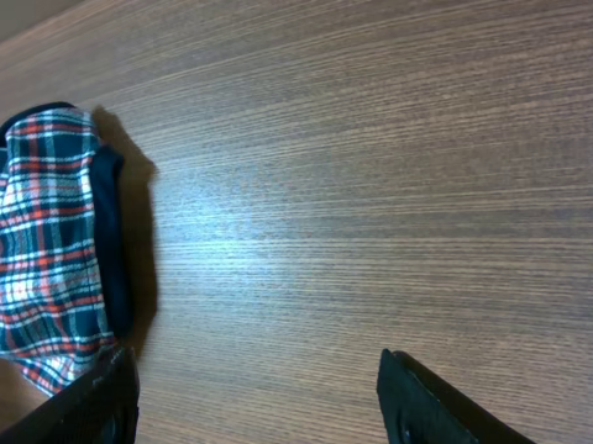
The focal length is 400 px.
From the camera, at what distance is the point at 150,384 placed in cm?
30.7

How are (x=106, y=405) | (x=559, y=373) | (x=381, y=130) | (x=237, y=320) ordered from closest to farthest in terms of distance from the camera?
(x=106, y=405) → (x=559, y=373) → (x=381, y=130) → (x=237, y=320)

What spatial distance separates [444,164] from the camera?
0.748 feet

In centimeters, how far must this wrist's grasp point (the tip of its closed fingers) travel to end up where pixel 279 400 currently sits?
18.7

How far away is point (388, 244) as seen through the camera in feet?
0.78

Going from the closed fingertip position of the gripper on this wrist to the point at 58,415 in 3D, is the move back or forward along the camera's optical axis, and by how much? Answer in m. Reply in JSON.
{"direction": "back", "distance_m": 0.036}

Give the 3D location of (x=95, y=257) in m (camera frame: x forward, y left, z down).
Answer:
(0.292, 0.152, 0.027)

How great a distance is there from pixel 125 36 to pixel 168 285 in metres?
0.22

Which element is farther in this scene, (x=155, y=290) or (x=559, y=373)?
(x=155, y=290)

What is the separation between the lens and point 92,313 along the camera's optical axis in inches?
11.26

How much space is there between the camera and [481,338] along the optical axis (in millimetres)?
218

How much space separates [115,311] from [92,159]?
11.9 cm

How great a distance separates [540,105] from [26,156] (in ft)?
1.10

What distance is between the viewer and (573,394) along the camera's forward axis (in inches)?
7.91

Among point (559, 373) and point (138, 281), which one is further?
point (138, 281)

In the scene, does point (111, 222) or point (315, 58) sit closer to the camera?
point (315, 58)

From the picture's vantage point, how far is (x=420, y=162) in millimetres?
233

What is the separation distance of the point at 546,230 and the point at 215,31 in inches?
9.90

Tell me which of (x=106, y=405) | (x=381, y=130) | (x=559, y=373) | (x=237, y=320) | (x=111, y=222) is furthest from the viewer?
(x=111, y=222)

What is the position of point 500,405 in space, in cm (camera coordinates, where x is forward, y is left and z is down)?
(21.2, -10.5, 9.4)

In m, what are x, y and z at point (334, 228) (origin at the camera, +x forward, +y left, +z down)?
(0.252, -0.023, 0.004)

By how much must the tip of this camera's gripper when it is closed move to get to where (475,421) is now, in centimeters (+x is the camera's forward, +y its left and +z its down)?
(-3.2, -3.4, -0.4)

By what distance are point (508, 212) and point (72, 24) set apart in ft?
1.31

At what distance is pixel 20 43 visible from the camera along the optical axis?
0.40m

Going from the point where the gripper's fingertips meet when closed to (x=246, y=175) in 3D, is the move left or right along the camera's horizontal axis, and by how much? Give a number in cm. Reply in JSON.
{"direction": "left", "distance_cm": 2.8}

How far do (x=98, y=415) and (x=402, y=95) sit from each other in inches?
8.82

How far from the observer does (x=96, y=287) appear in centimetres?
28.9
